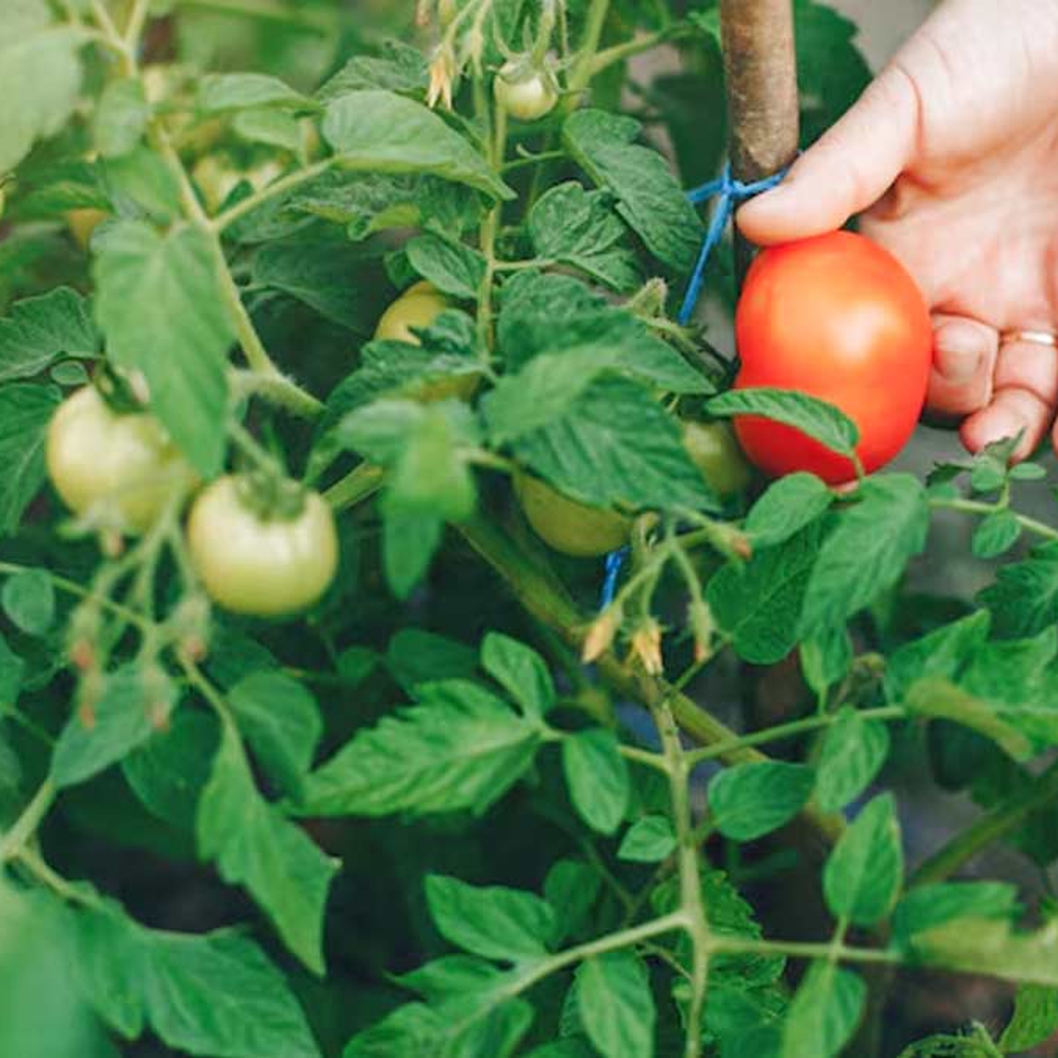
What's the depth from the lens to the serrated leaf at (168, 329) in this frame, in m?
0.476 metres
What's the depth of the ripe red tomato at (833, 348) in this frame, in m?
0.624 metres
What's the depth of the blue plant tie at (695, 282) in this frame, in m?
0.645 metres
